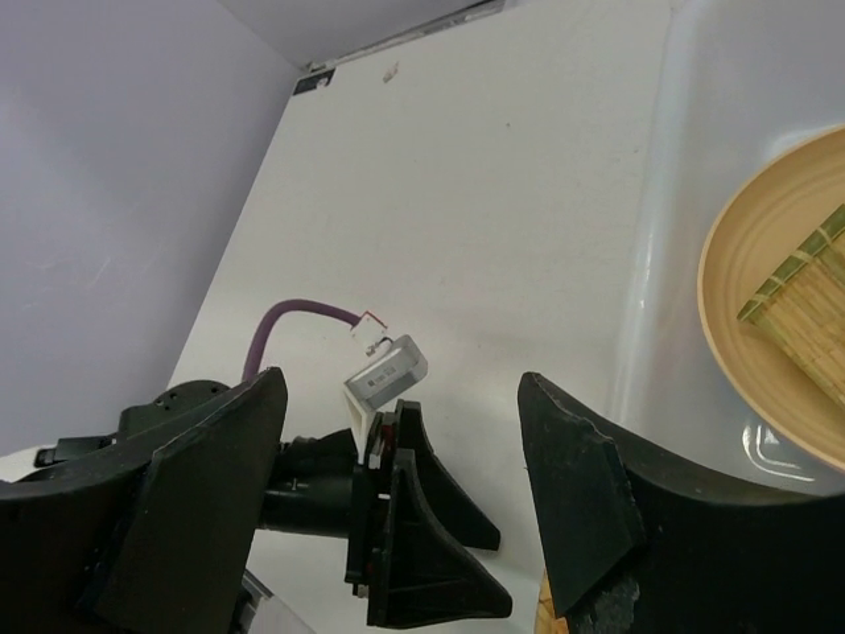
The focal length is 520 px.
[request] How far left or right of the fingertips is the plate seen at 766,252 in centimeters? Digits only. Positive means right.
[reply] 19.6
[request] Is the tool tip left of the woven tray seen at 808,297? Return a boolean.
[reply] true
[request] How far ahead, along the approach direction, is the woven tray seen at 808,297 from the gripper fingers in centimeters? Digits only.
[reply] 9.3
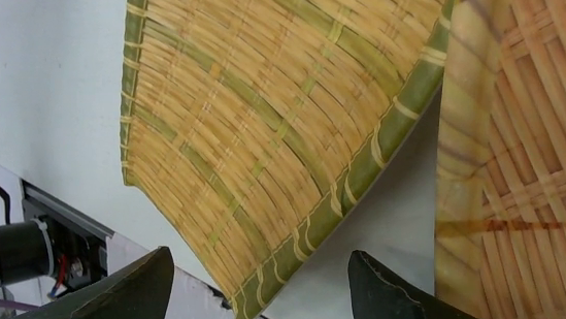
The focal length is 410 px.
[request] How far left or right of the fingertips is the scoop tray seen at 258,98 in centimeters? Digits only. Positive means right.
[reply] -0.3
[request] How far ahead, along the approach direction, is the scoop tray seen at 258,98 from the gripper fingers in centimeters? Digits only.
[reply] 7.7
